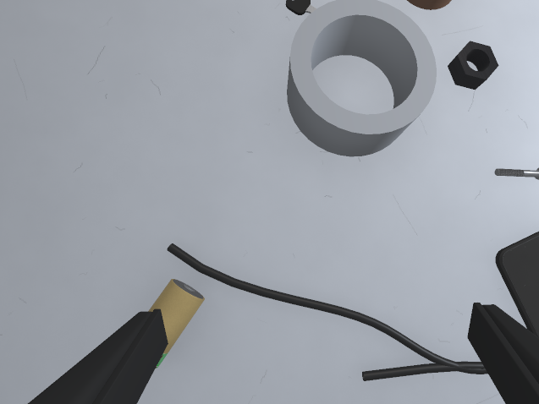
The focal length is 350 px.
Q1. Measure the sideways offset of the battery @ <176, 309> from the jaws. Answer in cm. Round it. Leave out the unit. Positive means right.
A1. -9

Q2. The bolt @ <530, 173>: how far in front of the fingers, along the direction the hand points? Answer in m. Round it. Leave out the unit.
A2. 0.19

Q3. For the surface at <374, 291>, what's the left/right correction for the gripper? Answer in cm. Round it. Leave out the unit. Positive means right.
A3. 5

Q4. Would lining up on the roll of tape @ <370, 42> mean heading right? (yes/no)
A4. Yes

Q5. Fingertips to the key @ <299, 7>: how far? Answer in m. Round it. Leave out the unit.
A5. 0.28

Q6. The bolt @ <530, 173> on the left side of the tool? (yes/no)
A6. No

